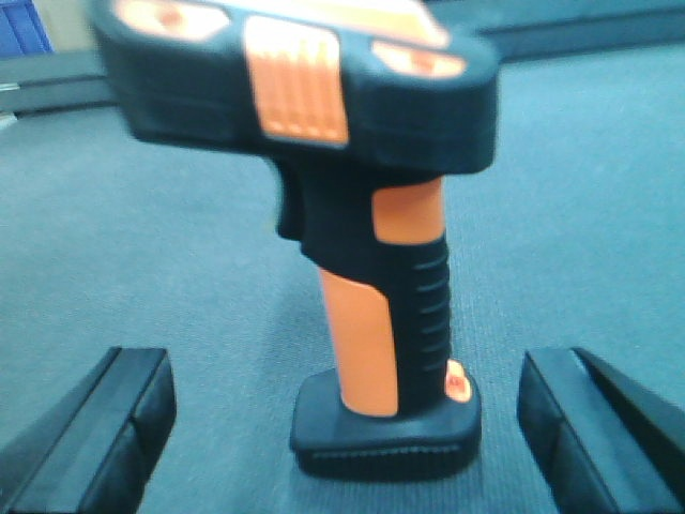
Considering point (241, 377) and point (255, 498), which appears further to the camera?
point (241, 377)

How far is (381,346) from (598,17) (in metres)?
0.641

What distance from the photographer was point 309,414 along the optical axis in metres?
0.220

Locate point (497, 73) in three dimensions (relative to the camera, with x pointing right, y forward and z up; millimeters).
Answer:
(39, 134, 43)

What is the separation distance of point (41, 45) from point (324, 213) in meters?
0.801

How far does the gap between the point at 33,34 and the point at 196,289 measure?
64.1 centimetres

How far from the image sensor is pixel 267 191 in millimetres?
467

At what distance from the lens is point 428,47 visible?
0.436 feet

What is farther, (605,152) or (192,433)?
(605,152)

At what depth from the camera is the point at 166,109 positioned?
5.01 inches

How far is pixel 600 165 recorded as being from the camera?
1.404 ft

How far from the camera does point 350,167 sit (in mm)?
151

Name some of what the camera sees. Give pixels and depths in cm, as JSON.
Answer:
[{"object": "scanner handle", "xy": [375, 322], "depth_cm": 18.3}]

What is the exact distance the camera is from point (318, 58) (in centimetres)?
12.5

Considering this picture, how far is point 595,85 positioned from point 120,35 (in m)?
0.603

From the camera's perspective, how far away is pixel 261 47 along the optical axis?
0.406 ft

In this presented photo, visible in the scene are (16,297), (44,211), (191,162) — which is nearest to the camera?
(16,297)

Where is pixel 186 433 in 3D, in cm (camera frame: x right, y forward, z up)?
(-7.1, 24.4, -8.8)
